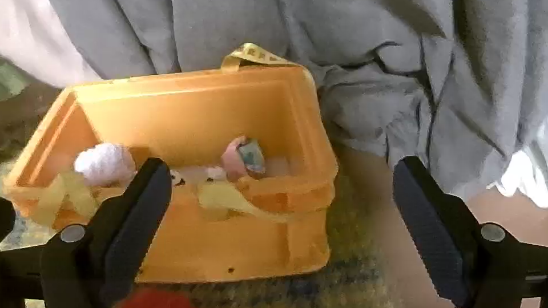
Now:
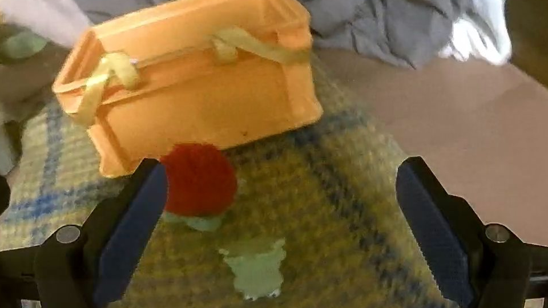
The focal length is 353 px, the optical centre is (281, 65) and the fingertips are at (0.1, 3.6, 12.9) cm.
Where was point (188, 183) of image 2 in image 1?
out of view
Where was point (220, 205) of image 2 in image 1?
out of view
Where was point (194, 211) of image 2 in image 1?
out of view
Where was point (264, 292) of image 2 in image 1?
out of view
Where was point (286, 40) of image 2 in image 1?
[297, 202]
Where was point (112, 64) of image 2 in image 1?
[69, 190]
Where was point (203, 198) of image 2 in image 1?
out of view
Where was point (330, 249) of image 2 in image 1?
out of view
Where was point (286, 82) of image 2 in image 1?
[289, 237]
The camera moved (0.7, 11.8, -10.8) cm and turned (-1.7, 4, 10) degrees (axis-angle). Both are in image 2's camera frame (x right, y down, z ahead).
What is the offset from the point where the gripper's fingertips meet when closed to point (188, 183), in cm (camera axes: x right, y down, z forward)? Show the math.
Match in image 1: out of view, so can't triangulate
Depth by eye ≈ 29.7 cm
Right of the camera ≈ -8.4 cm
Down from the camera ≈ 10.6 cm
Offset = (right, down, depth) - fingertips = (-8.4, 10.6, 29.7) - (0.1, 3.6, 12.9) = (-8.5, 7.0, 16.8) cm
Between the fingers? no
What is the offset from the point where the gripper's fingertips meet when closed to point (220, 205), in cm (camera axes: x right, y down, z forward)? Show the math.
Match in image 1: out of view, so can't triangulate
Depth by eye ≈ 30.9 cm
Right of the camera ≈ -5.7 cm
Down from the camera ≈ 13.1 cm
Offset = (right, down, depth) - fingertips = (-5.7, 13.1, 30.9) - (0.1, 3.6, 12.9) = (-5.8, 9.5, 18.0) cm
Between the fingers? no
